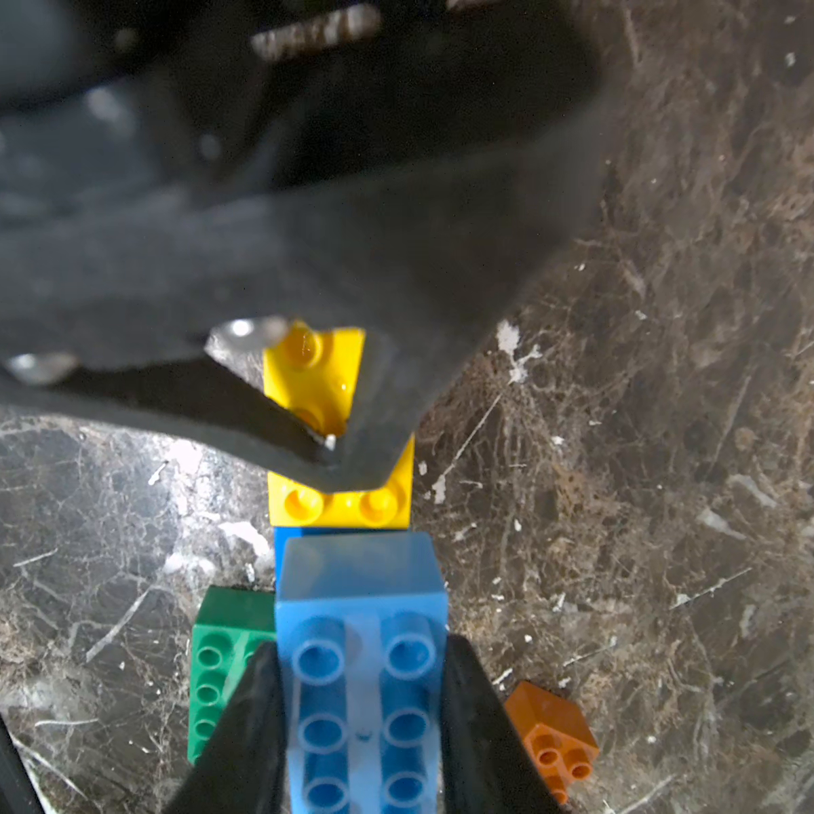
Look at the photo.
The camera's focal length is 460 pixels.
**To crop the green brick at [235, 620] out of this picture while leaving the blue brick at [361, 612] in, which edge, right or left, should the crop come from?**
left

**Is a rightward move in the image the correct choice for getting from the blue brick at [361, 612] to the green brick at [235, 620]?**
no

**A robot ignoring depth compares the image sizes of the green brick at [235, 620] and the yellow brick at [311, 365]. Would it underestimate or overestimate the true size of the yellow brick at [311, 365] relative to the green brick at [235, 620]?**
overestimate

